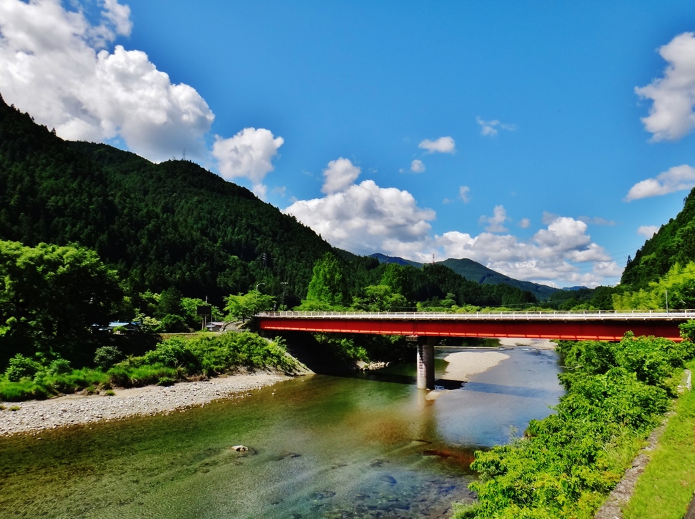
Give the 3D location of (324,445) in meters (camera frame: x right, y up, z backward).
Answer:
(-1.83, -14.51, -31.72)

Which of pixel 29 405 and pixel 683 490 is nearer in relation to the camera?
pixel 683 490

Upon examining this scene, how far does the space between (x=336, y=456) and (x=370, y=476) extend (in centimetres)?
436

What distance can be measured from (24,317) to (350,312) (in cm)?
4797

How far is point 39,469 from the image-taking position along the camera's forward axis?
1002 inches

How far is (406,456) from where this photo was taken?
1158 inches

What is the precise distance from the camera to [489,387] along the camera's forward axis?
5450 cm

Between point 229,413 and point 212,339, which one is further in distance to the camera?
point 212,339

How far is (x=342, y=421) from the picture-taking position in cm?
3847

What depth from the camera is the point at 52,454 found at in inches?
1097

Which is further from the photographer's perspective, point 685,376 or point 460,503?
point 685,376

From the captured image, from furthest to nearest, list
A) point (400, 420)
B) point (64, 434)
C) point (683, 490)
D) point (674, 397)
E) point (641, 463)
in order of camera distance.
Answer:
point (400, 420) → point (64, 434) → point (674, 397) → point (641, 463) → point (683, 490)

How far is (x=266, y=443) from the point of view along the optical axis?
3173 cm

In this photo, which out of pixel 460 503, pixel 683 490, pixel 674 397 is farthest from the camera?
pixel 674 397

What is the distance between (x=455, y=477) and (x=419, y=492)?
3452 millimetres

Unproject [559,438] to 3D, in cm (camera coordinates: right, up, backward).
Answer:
(1032, -870, -1973)

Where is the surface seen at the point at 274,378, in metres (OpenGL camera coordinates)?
(-10.94, -17.75, -60.81)

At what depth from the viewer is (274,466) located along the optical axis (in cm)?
2719

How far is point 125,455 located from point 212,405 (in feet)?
50.5

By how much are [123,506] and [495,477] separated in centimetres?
1884

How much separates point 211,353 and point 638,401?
52137 mm

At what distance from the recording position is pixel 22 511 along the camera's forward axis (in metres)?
20.4

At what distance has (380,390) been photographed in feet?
177
